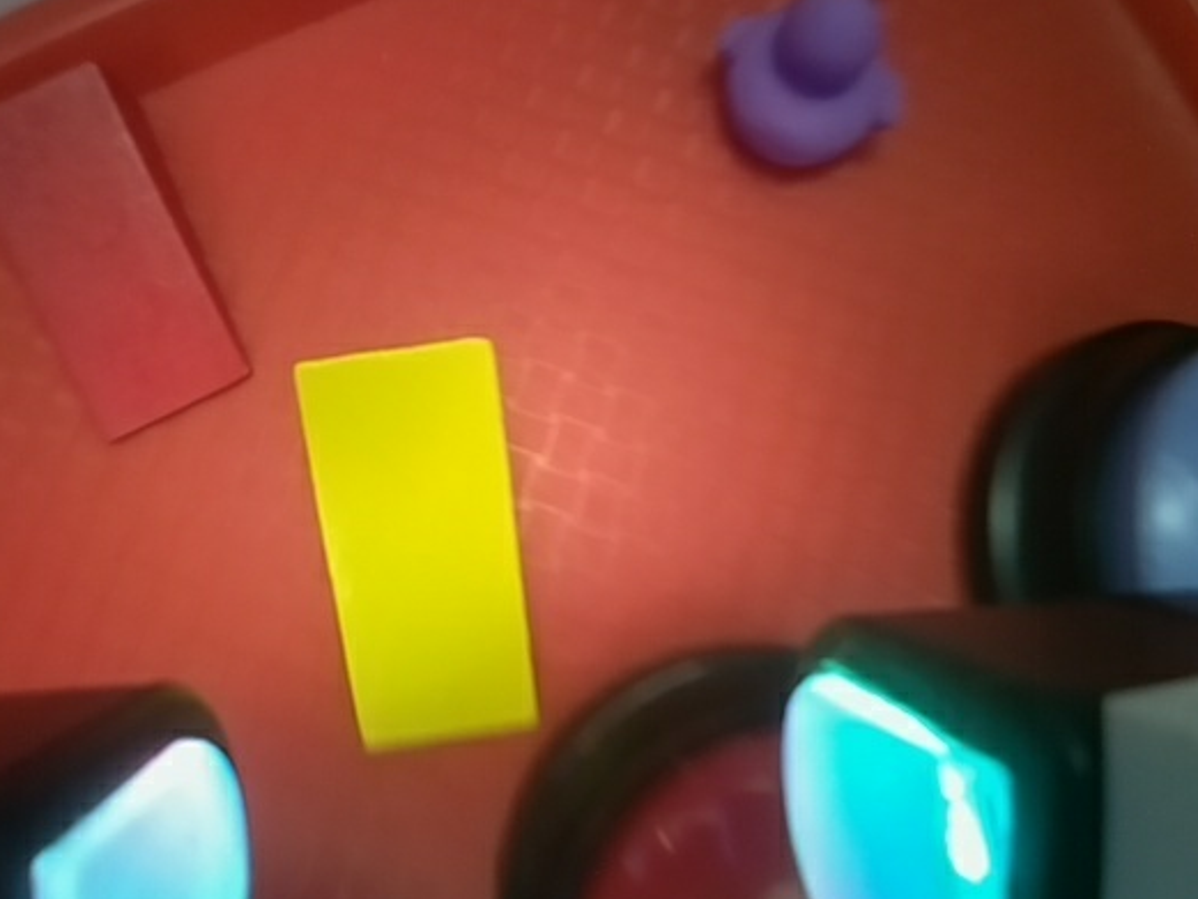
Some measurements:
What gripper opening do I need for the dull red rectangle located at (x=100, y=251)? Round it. That'd be about 3 centimetres.
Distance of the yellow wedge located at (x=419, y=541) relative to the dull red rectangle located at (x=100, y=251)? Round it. Around 8 centimetres.
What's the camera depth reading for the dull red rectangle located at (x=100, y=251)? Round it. Looks like 13 centimetres.
